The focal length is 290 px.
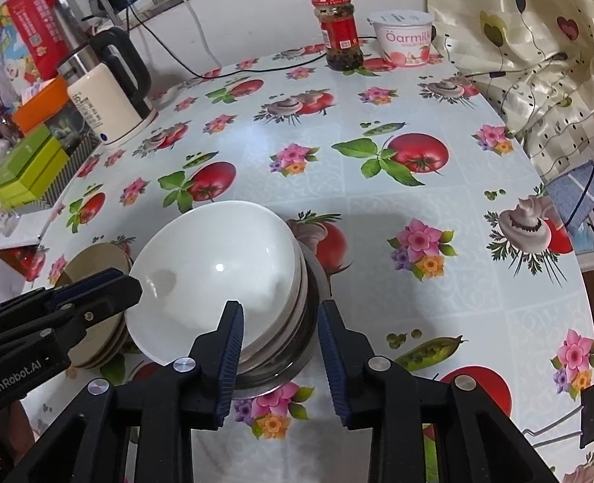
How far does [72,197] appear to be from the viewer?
447 mm

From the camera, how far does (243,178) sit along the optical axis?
0.330 m

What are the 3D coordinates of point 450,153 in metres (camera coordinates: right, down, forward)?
(0.169, -0.093, 0.274)

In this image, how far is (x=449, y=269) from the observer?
0.210 m

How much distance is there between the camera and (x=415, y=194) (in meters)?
0.257

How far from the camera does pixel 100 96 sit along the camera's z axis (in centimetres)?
41.4

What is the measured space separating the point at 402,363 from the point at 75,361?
294mm

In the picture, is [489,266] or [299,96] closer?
[489,266]

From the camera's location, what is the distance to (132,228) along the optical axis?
0.335 metres

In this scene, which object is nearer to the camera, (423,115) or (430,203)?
(430,203)

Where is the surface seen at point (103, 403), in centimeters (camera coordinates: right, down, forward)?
(-4.8, 4.2, 5.3)

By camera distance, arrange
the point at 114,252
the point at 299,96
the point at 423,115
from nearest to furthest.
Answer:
1. the point at 114,252
2. the point at 423,115
3. the point at 299,96

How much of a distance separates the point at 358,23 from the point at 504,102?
0.357 m

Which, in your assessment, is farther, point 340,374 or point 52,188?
point 52,188

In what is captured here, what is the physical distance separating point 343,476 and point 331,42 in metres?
0.543

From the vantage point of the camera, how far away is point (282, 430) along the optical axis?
0.572ft

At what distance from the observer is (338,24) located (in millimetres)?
360

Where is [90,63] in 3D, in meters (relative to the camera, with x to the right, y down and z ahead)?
(-0.391, -0.343, 0.371)

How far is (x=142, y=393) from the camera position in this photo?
0.062m

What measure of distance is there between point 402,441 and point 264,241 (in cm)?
14.3

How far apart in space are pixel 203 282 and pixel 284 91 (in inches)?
14.63

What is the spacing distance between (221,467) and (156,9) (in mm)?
855

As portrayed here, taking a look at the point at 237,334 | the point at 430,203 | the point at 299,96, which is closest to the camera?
the point at 237,334
